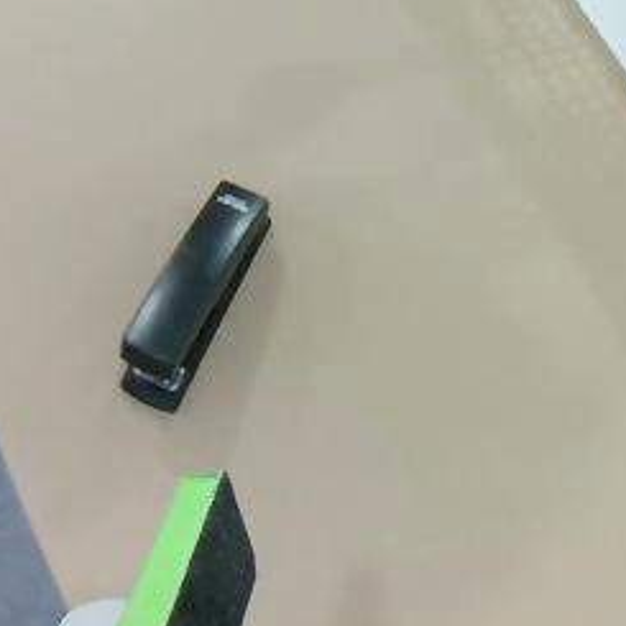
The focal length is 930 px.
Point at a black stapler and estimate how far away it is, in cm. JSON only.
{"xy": [180, 315], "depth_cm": 42.6}
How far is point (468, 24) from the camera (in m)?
0.59
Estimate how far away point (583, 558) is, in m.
0.46
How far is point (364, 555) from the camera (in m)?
0.45
